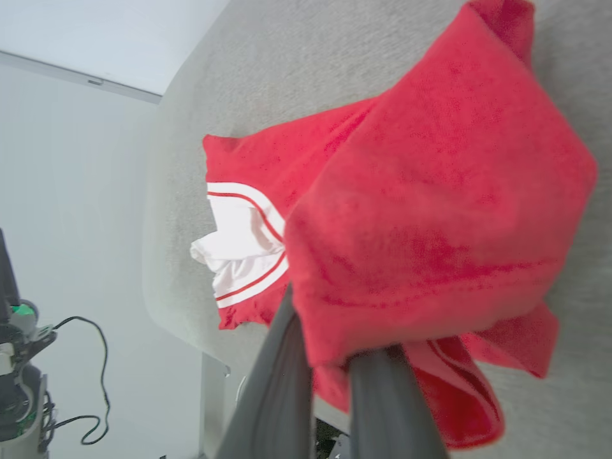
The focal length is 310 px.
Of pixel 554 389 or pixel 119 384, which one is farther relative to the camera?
pixel 119 384

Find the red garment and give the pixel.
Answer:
(431, 210)

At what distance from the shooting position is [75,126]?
0.94m

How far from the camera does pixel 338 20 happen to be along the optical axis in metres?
0.23

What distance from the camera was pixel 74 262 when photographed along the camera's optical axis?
3.107 feet

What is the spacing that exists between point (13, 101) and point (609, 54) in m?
1.22

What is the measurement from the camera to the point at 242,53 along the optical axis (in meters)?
0.36

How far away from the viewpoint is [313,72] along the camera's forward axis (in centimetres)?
24.8

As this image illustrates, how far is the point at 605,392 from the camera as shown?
0.11m

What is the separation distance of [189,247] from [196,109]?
211 millimetres

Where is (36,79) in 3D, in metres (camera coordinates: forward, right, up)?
(0.881, -0.761, 0.423)

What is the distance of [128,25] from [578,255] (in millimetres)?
932

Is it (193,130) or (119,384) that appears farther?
(119,384)

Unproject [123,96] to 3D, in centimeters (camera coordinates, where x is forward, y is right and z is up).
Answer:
(101.1, -58.2, 42.7)

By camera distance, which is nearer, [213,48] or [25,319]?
[25,319]

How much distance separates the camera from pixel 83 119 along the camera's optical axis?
3.114ft

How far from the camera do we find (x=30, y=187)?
2.907 feet

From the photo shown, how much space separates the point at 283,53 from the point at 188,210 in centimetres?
27.0
